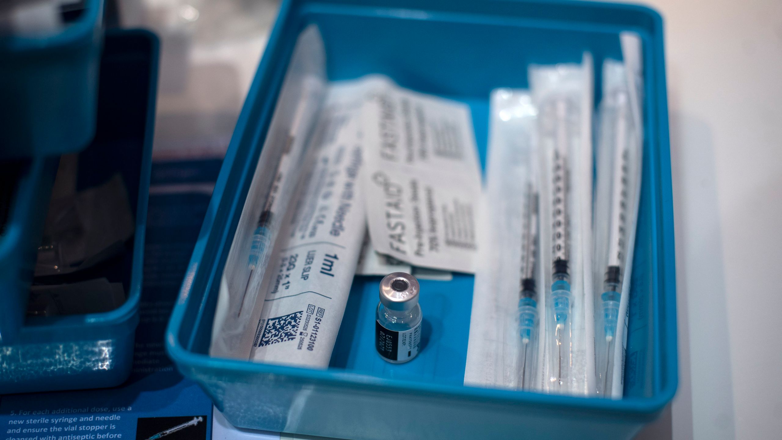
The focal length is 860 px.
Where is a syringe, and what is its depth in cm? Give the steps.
Pixel: (615, 237)
Endpoints: (608, 392), (622, 92)
Span in pixels = sqrt((622 - 608)**2 + (392 - 92)**2) = 300 px
Physical span ~ 11.0 cm
Depth = focal length * physical span / span in pixels = 860 * 11.0 / 300 = 31.5 cm
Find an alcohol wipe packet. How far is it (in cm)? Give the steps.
Pixel: (421, 177)
Endpoints: (388, 79), (441, 269)
Span in pixels = sqrt((441 - 388)**2 + (269 - 79)**2) = 197 px
Physical span ~ 8.3 cm
Depth = focal length * physical span / span in pixels = 860 * 8.3 / 197 = 36.2 cm
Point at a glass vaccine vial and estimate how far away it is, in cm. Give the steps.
Pixel: (398, 318)
Endpoints: (396, 362), (400, 272)
Span in pixels = sqrt((400 - 396)**2 + (362 - 272)**2) = 90 px
Physical span ~ 3.1 cm
Depth = focal length * physical span / span in pixels = 860 * 3.1 / 90 = 29.6 cm
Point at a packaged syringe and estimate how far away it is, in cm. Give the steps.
Pixel: (316, 245)
Endpoints: (288, 362), (353, 83)
Span in pixels = sqrt((353 - 288)**2 + (362 - 83)**2) = 286 px
Physical span ~ 10.7 cm
Depth = focal length * physical span / span in pixels = 860 * 10.7 / 286 = 32.2 cm
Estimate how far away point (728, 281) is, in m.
0.324
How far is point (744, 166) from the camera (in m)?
0.358
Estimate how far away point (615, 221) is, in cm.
31.7
